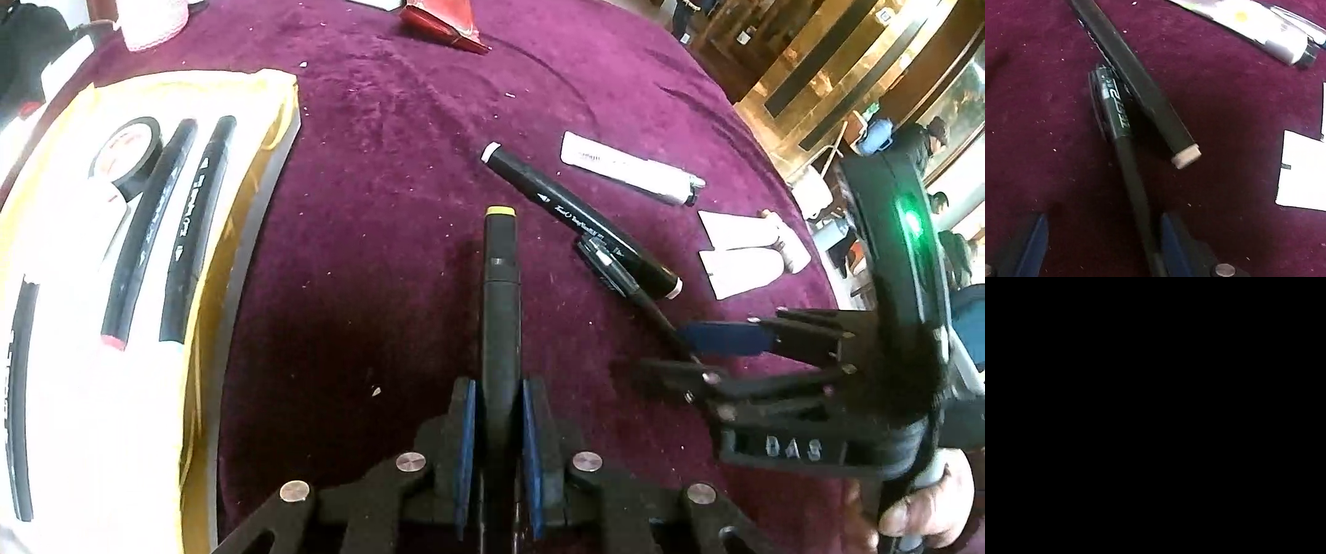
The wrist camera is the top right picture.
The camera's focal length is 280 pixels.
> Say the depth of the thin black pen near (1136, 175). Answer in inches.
5.1 inches
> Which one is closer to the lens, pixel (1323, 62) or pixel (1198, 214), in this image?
pixel (1198, 214)
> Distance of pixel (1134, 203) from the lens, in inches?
5.0 inches
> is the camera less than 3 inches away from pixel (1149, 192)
no
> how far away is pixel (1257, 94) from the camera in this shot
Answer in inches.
5.8 inches
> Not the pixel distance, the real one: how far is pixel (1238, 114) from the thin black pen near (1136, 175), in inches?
2.5 inches
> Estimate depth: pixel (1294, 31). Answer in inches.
5.5 inches
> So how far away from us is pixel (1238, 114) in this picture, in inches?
5.7 inches
